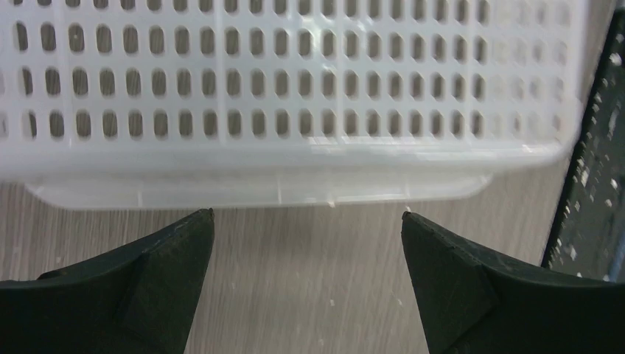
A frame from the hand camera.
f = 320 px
In which direction and by how much should the end effector translate sideways to align with the large white plastic basket near x=185, y=103? Tell me briefly. Answer: 4.7 cm to the left, roughly.
How far ahead of your fingertips is the large white plastic basket near x=185, y=103, counting only the way the gripper faces? Tell me briefly. Answer: That'd be 1.9 cm.
